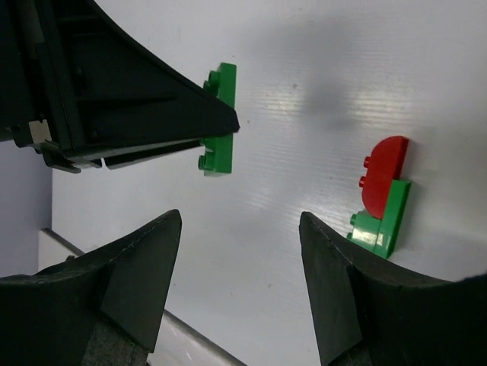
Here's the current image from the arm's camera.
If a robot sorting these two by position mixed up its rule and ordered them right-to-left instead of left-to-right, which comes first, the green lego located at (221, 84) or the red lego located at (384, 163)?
the red lego

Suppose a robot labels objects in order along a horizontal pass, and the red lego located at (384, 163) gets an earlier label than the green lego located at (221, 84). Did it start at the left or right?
right

